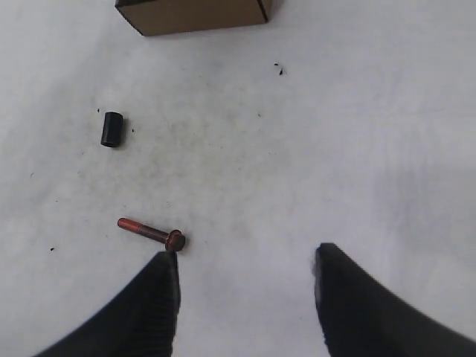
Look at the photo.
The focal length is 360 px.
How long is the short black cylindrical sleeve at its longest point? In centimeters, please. 3.6 cm
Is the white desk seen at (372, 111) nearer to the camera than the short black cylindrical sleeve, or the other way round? the white desk
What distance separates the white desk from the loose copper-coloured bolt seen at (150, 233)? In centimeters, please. 22.5 cm
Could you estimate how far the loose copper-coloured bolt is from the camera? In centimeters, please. 33.7 cm
